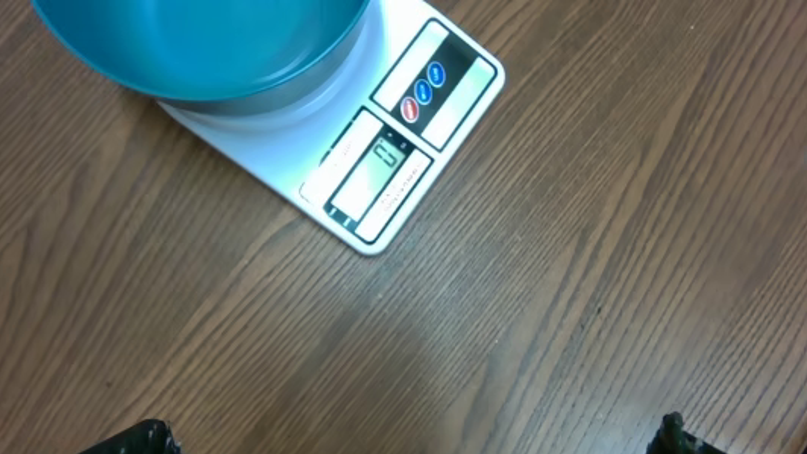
Query: How far are you from the white scale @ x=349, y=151? Measure from the fingertips.
(A) 350 mm (B) 235 mm
Result: B
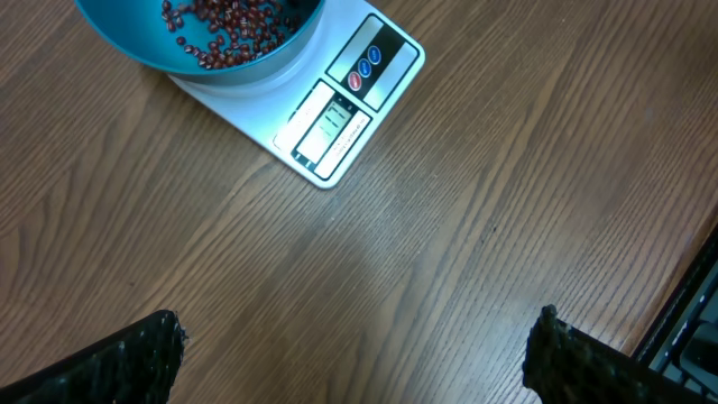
Query: How far are you from the white scale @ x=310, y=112? Measure from the fingertips.
(A) 438 mm (B) 234 mm
Result: B
